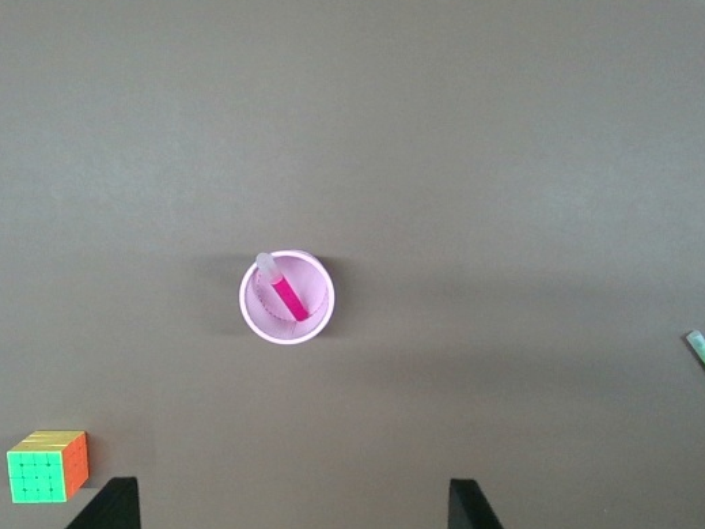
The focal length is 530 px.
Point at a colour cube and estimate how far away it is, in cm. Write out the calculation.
Position in the image: (46, 463)
Endpoints: (47, 431), (47, 502)
Span in the image = 502 − 431 = 71 px
Real span ≈ 7.9 cm
Distance = focal length × real span / span in the image = 530 × 7.9 / 71 = 59.0 cm
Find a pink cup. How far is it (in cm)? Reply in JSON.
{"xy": [266, 316], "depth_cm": 57.1}
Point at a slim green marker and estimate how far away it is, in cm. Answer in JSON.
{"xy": [696, 339], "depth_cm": 60.8}
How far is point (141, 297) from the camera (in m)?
0.598
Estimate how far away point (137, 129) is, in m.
0.569
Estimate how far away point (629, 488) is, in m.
0.643
